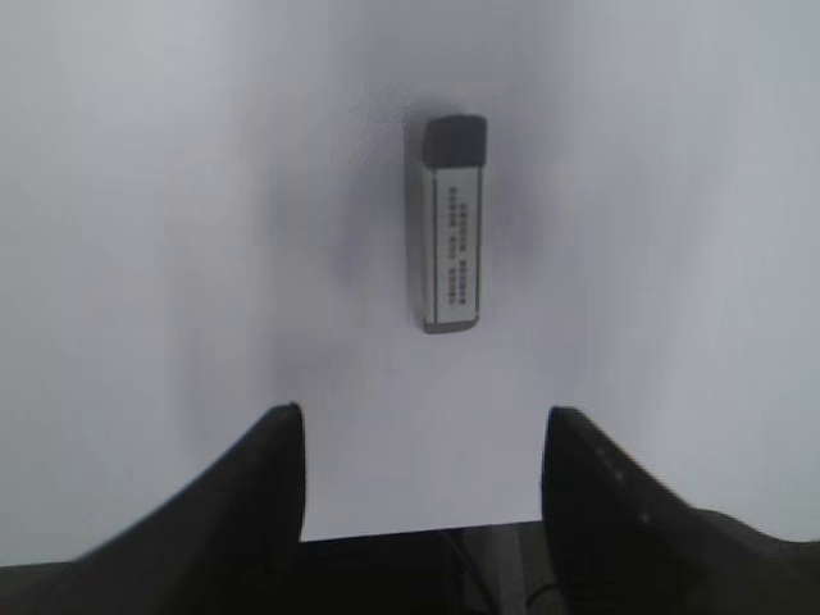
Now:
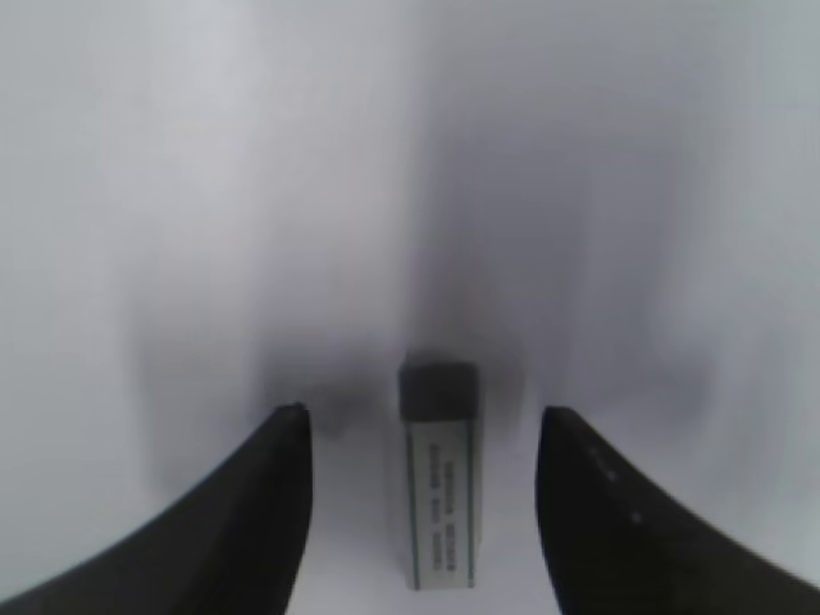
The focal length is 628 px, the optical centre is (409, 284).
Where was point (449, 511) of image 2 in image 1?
[462, 249]
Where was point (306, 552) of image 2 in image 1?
[342, 305]
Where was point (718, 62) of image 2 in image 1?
out of view
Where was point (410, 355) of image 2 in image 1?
[433, 117]
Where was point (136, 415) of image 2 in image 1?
[209, 171]
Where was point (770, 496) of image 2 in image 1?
[697, 246]
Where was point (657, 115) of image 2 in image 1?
out of view
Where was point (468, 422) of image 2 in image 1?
[479, 169]
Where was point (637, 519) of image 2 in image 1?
on the gripper
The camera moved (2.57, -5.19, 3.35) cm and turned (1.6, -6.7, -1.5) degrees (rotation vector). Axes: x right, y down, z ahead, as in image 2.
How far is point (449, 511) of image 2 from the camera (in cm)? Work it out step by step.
Match in image 1: (462, 249)
Lens distortion: small
With the camera's turn undone = (462, 249) rotated by (-1.6, 6.7, 1.5) degrees = (538, 269)
Disparity in y = 269 - 511 = -242 px
Pixels from centre = 269 - 284 = -15 px
Depth = (focal length · move down - pixels from centre · move ahead) / disparity = (628 · (-5.19) - (-15) · 3.35) / (-242) = (-3259.32 - (-50.25)) / (-242) = -3209.07 / (-242) = 13.3 cm
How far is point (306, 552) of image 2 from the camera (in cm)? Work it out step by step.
Match in image 1: (342, 305)
Lens distortion: small
With the camera's turn undone = (342, 305) rotated by (-1.6, 6.7, 1.5) degrees = (415, 322)
Disparity in y = 322 - 552 = -230 px
Pixels from centre = 322 - 284 = 38 px
Depth = (focal length · move down - pixels from centre · move ahead) / disparity = (628 · (-5.19) - 38 · 3.35) / (-230) = (-3259.32 - 127.3) / (-230) = -3386.62 / (-230) = 14.7 cm
